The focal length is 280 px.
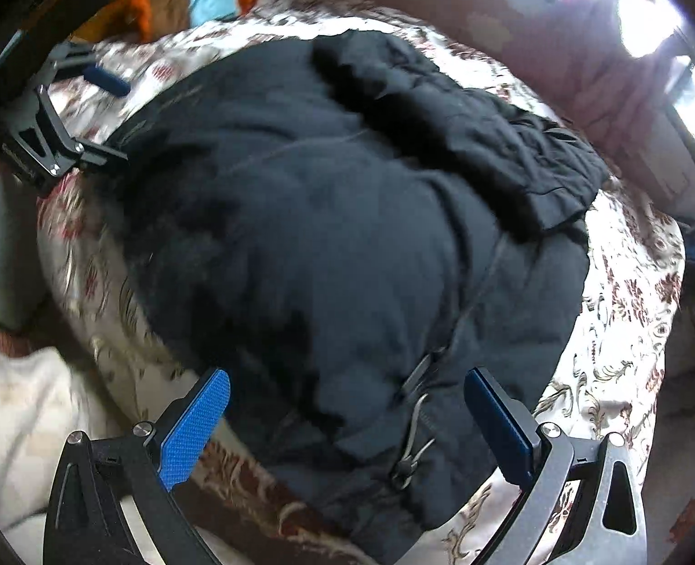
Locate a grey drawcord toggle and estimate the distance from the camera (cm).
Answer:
(410, 443), 16.9 cm

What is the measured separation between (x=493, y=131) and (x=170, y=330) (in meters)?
0.355

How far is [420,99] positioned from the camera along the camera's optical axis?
0.873ft

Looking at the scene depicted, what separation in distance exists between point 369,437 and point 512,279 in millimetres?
189

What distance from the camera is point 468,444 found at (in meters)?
0.175

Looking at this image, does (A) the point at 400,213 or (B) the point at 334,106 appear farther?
(B) the point at 334,106

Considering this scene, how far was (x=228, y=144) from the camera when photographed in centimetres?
21.2

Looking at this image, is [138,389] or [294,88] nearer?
[138,389]

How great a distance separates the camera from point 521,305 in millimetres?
228

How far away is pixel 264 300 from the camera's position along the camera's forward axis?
0.588 ft

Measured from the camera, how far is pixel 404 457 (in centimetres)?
16.3

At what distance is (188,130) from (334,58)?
0.745ft

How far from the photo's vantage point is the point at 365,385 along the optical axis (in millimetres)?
174

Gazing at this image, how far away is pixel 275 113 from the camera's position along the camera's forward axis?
247 mm

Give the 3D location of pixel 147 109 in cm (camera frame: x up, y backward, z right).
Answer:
(21.7, -23.0, -24.6)

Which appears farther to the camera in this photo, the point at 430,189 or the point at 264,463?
the point at 430,189

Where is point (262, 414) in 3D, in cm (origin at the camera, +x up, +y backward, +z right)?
(-8.6, -16.3, -5.5)

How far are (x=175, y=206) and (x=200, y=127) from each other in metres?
0.097
